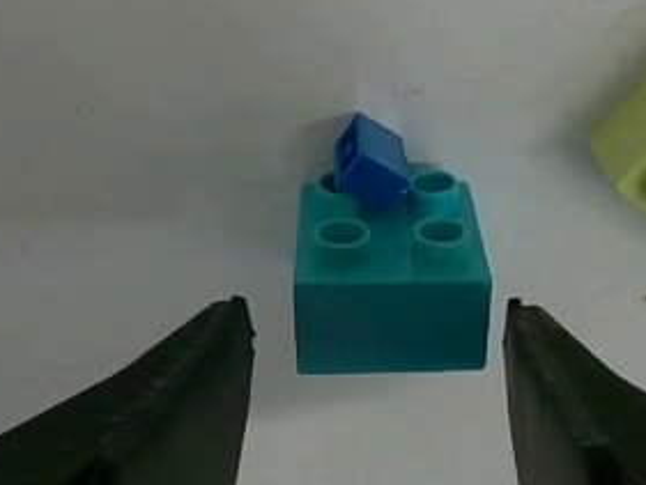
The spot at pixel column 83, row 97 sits 16.0 cm from the camera.
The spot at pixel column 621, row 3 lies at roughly 14.7 cm from the camera.
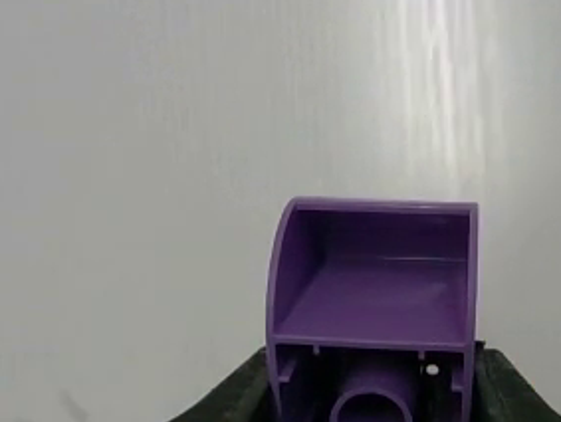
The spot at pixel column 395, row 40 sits 28.0 cm from the camera.
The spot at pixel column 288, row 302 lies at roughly 12.6 cm from the camera.
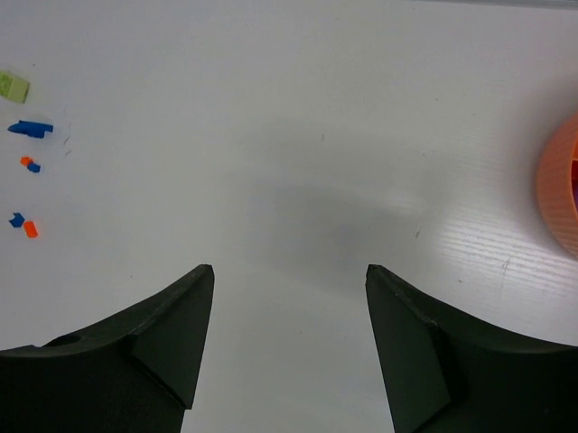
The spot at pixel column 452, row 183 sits 32.4 cm from the camera.
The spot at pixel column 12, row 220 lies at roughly 51.9 cm from the camera.
